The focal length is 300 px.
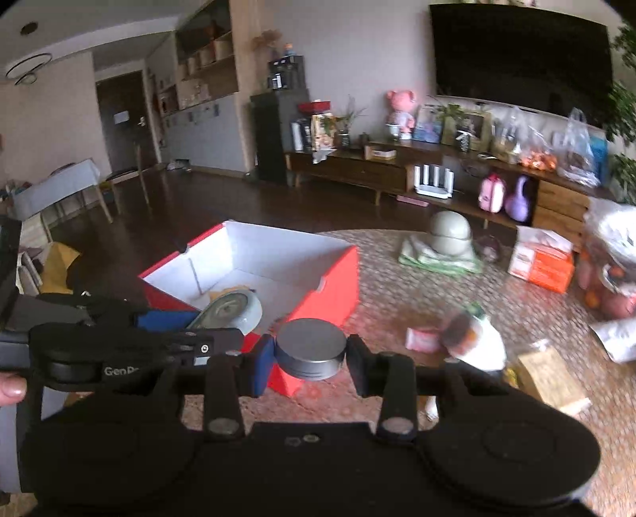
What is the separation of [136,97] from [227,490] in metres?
5.809

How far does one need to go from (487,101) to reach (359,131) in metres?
1.071

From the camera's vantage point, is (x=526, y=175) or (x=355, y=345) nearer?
(x=355, y=345)

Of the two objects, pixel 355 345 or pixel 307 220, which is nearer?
pixel 355 345

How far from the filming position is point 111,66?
320.3 cm

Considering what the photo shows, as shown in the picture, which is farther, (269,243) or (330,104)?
(330,104)

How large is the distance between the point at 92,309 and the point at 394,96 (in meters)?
2.124

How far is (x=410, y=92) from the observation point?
1.653 meters

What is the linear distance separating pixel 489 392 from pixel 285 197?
7.997 ft

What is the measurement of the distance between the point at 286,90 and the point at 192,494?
8.633 feet

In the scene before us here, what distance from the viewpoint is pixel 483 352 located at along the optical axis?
290mm

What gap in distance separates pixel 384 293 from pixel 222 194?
255.0 cm

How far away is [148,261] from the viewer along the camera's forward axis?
5.774 ft

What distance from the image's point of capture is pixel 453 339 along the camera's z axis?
33.2 centimetres

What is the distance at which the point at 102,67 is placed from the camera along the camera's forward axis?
3.038 metres

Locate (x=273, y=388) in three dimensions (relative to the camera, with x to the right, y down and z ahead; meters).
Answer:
(-0.046, 0.139, 0.335)

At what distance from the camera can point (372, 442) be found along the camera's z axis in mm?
52

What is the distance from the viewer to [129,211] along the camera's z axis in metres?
2.756

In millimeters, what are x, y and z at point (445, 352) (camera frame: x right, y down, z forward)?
(178, 108, 358)

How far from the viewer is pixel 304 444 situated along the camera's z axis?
0.052 meters

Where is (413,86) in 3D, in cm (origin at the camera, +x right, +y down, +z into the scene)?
(68.9, -125.8, 165.0)

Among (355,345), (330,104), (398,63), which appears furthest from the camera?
(330,104)

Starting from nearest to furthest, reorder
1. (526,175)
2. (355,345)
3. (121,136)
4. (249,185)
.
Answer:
(355,345) → (526,175) → (249,185) → (121,136)
